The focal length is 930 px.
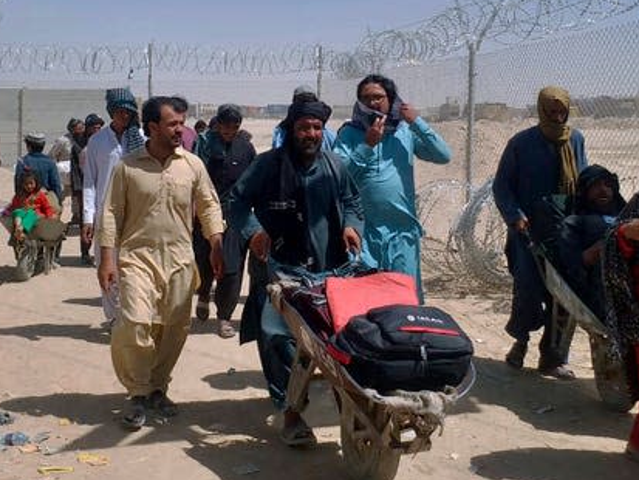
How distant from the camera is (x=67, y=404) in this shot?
18.0 ft

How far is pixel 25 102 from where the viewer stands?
23183 mm

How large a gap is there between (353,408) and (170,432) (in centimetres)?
158

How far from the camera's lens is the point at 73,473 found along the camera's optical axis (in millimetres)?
4382

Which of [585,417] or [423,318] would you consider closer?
[423,318]

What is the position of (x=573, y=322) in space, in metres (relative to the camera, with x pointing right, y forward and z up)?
(1.60, 5.79, -0.52)

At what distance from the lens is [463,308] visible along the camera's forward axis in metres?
8.33

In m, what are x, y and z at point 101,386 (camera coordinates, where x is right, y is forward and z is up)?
(-1.35, 5.85, -0.90)

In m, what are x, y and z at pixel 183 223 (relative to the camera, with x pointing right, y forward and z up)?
(-0.73, 5.04, 0.09)

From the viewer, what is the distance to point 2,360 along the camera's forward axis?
21.2 ft

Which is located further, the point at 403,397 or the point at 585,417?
the point at 585,417

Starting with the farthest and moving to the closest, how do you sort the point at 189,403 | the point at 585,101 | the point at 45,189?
the point at 45,189
the point at 585,101
the point at 189,403

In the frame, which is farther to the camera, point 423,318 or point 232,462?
point 232,462

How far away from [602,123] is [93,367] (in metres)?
5.98

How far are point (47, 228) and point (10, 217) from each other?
0.43 metres

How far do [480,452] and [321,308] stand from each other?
1334 mm

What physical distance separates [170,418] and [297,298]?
142 cm

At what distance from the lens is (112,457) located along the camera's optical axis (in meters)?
4.57

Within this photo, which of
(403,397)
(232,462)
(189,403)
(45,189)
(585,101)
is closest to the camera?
(403,397)

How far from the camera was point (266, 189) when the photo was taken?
4.76 meters

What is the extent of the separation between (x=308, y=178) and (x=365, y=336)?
56.5 inches

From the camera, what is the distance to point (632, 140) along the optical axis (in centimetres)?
1037

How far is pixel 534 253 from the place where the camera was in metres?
5.74
